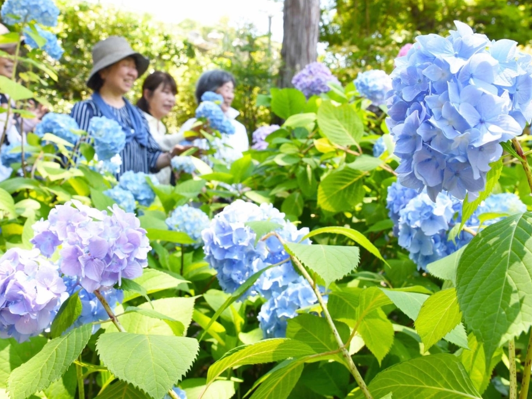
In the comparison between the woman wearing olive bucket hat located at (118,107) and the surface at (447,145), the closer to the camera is the surface at (447,145).
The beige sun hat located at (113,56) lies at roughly 3.40 m from the camera.
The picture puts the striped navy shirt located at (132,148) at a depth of 3.30 m.
